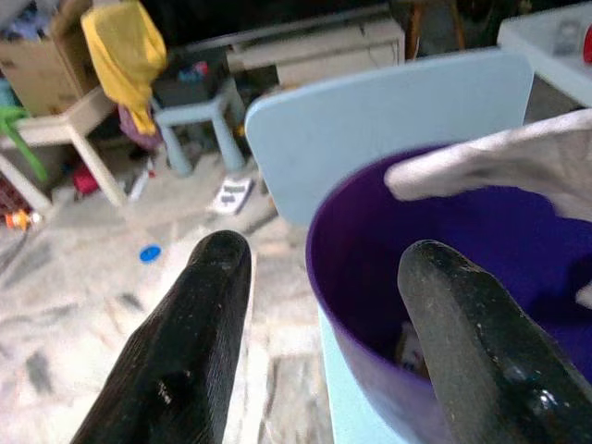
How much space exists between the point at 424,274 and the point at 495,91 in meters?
0.487

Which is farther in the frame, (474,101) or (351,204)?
(474,101)

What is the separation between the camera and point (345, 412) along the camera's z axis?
1.715ft

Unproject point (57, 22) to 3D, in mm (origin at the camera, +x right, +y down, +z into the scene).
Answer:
(-783, -646, 1227)

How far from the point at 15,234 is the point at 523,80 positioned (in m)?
1.754

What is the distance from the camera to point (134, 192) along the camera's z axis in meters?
1.542

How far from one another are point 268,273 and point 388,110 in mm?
715

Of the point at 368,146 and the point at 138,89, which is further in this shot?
the point at 138,89

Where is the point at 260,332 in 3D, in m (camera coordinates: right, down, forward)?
(-0.098, 0.291, 0.977)

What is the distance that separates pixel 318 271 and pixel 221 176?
123.8 centimetres

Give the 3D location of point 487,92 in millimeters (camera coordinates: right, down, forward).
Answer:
(244, -165, 481)

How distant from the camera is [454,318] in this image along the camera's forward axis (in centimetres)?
7.5

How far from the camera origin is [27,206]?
60.65 inches

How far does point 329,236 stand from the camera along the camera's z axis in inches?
14.85

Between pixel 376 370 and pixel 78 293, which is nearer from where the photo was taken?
pixel 376 370

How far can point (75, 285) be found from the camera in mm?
1222

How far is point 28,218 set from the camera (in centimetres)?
150.3

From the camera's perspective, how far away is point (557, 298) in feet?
1.289

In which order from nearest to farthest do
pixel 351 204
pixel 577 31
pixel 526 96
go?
pixel 351 204, pixel 526 96, pixel 577 31

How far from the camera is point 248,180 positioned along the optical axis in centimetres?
144.0

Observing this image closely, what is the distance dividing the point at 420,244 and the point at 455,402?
0.118 ft

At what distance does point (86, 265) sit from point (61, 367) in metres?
0.370

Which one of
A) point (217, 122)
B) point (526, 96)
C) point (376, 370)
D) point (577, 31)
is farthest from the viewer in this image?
point (217, 122)
